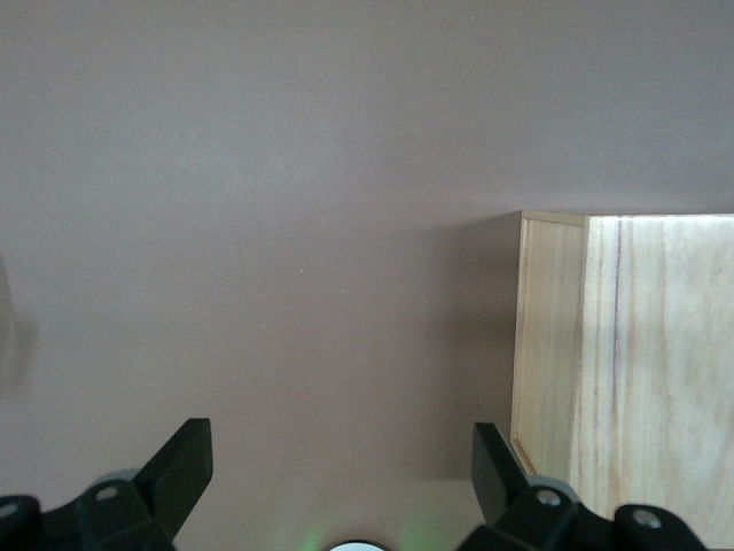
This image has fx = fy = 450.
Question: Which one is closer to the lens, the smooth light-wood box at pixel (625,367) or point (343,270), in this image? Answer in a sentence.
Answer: Pretty sure it's the smooth light-wood box at pixel (625,367).

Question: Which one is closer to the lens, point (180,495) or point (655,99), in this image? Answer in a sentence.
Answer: Pretty sure it's point (180,495).

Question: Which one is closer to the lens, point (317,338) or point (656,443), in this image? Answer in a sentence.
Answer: Pretty sure it's point (656,443).

